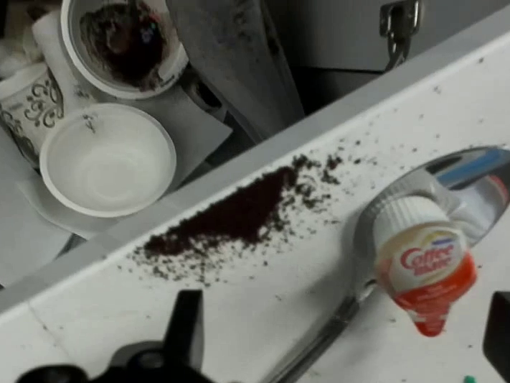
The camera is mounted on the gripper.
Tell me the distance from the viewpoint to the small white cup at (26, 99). 63.2 centimeters.
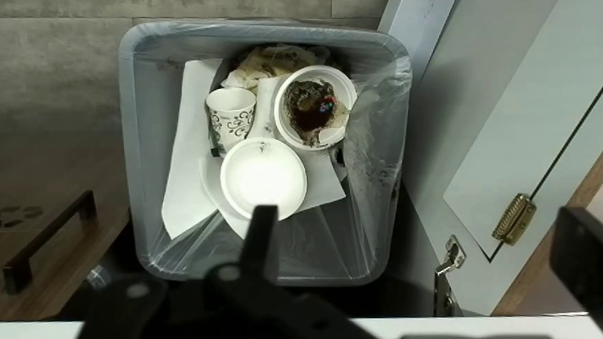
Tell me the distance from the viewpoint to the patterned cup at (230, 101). 90.7 centimeters.
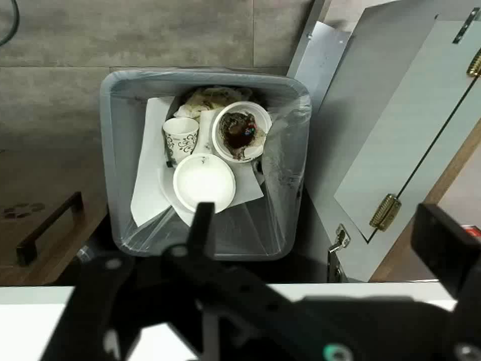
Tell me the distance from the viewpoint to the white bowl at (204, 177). 93.0 centimeters.
